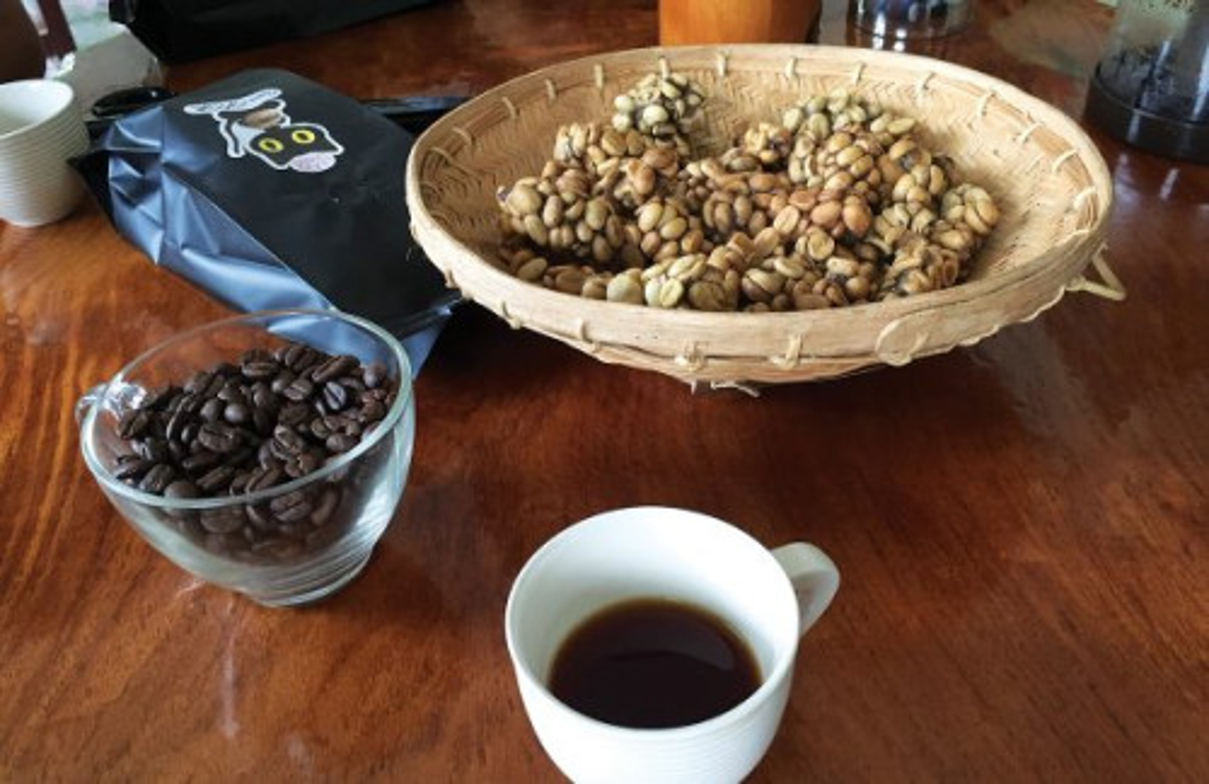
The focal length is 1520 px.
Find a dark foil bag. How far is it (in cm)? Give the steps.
Position in the image: (274, 202)
Edges: (110, 129), (453, 294)
Span in the image = √((453 - 110)² + (294 - 129)²) = 381 px
Physical span ≈ 16.6 cm
Distance = focal length · physical span / span in the image = 1520 · 16.6 / 381 = 66.2 cm
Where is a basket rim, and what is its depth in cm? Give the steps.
Position in the image: (799, 68)
Edges: (407, 170), (1108, 185)
Span in the image = √((1108 - 407)² + (185 - 170)²) = 701 px
Physical span ≈ 29.6 cm
Distance = focal length · physical span / span in the image = 1520 · 29.6 / 701 = 64.2 cm
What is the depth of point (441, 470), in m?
0.590
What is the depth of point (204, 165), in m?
0.667
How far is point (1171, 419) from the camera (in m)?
0.592
